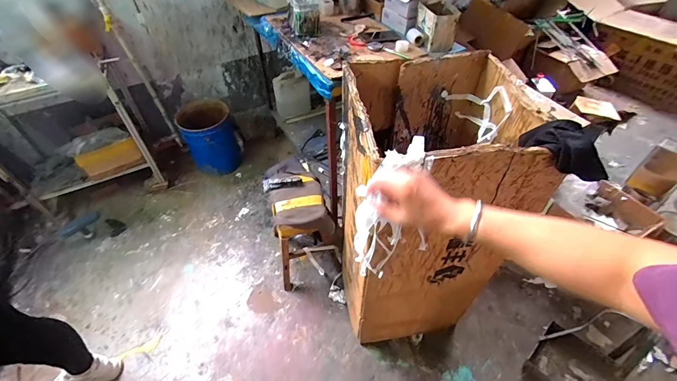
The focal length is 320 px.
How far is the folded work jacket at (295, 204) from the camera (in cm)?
127.2
